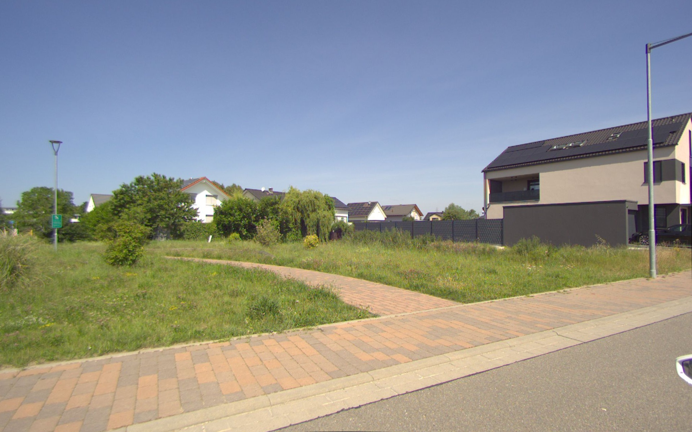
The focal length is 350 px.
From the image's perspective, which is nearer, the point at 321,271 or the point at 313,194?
the point at 321,271

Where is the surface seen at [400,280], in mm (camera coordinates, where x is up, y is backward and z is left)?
(-1411, -8341, -1219)

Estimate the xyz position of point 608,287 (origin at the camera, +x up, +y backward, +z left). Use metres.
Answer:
(-1.49, -7.93, -5.82)

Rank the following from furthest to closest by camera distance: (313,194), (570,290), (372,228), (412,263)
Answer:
(313,194), (372,228), (412,263), (570,290)

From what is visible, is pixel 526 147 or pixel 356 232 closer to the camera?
pixel 526 147

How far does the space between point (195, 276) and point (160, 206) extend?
29.2 m

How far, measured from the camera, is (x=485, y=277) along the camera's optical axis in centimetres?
828

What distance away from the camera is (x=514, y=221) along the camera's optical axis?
28.7 metres

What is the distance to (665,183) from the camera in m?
23.3

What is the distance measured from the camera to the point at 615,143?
2583 centimetres

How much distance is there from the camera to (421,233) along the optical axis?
112ft

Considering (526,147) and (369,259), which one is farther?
(526,147)

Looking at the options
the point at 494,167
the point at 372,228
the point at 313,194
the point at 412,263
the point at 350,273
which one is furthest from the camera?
the point at 313,194

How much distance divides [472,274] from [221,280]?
632 cm

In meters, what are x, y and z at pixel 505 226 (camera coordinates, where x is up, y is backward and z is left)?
(-0.62, -29.21, -12.95)

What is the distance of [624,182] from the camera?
2503cm

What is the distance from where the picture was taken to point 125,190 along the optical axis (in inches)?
1296

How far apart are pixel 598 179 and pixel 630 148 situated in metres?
2.65

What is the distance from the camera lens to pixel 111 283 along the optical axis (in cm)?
762

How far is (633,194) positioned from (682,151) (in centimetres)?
506

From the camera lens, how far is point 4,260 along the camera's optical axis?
728cm

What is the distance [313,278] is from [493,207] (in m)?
27.8

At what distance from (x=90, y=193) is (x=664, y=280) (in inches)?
3278
